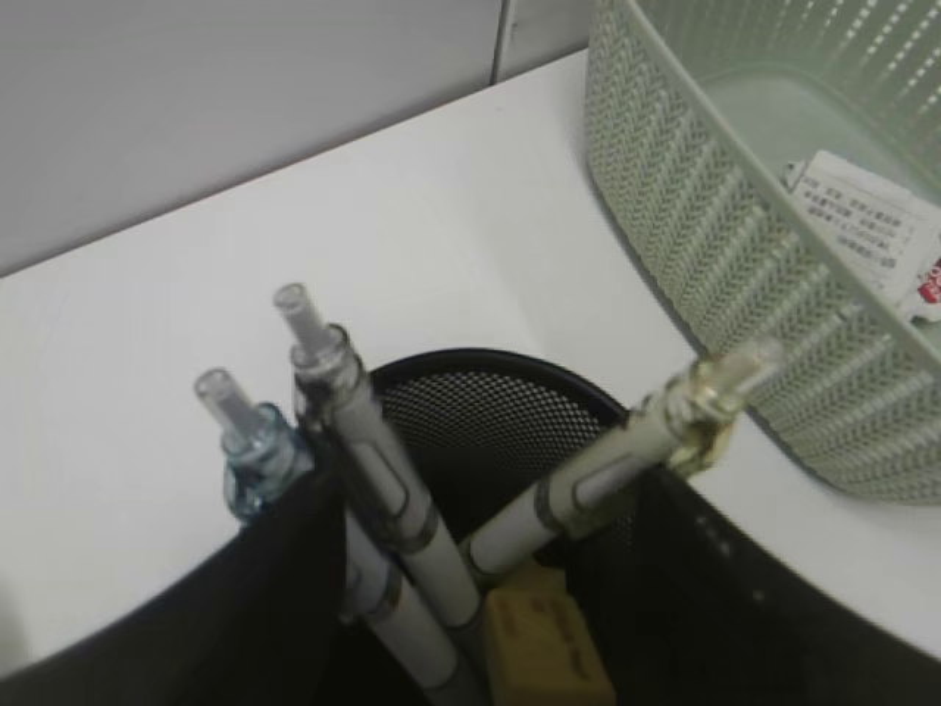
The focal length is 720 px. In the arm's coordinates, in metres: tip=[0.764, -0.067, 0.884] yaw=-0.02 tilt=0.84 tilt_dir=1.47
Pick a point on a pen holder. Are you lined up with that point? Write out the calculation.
Pen holder: at (500, 427)
Spot straight below the gripper: (468, 575)
Offset right in the picture ~ 0.006 m
Offset up in the picture ~ 0.030 m
Picture right, in the arm's axes = (cos(yaw), sin(yaw)) = (cos(-0.02), sin(-0.02)) = (1.000, -0.020)
Picture up, in the arm's axes = (-sin(yaw), cos(yaw)) = (0.020, 1.000)
Move = offset right * picture right + offset up * picture up = 0.006 * (1.000, -0.020) + 0.030 * (0.020, 1.000) = (0.007, 0.030) m
Target = tip + move = (0.764, -0.067) + (0.007, 0.030) = (0.771, -0.037) m
Distance to move = sqrt(0.007**2 + 0.030**2) = 0.031 m
Lined up (within 0.02 m)? 0.031 >= 0.02, so no
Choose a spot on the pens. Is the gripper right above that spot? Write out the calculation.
Pens: at (390, 502)
Spot straight below the gripper: (468, 575)
Offset right in the picture ~ -0.017 m
Offset up in the picture ~ 0.010 m
Picture right, in the arm's axes = (cos(yaw), sin(yaw)) = (cos(-0.02), sin(-0.02)) = (1.000, -0.020)
Picture up, in the arm's axes = (-sin(yaw), cos(yaw)) = (0.020, 1.000)
Move = offset right * picture right + offset up * picture up = -0.017 * (1.000, -0.020) + 0.010 * (0.020, 1.000) = (-0.017, 0.010) m
Target = tip + move = (0.764, -0.067) + (-0.017, 0.010) = (0.747, -0.057) m
Distance to move = sqrt((-0.017)**2 + 0.010**2) = 0.01972 m
Lined up (within 0.02 m)? 0.01972 < 0.02, so yes
